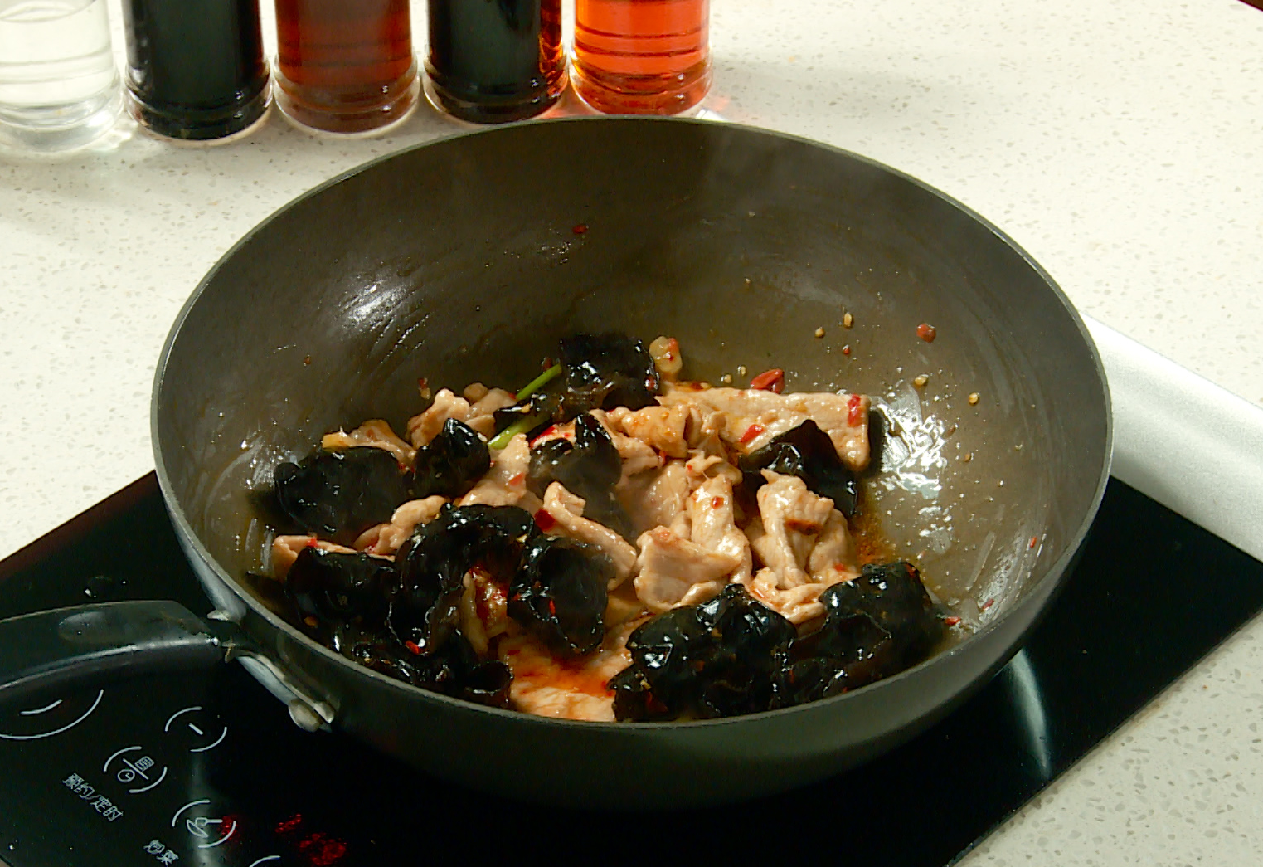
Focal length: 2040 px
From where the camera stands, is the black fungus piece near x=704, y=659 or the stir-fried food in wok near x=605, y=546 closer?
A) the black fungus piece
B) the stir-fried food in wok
A
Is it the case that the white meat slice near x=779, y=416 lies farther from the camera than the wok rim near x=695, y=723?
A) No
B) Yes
B
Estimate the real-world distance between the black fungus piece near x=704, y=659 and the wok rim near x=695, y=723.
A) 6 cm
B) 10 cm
A
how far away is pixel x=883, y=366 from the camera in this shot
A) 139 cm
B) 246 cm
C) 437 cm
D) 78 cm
D
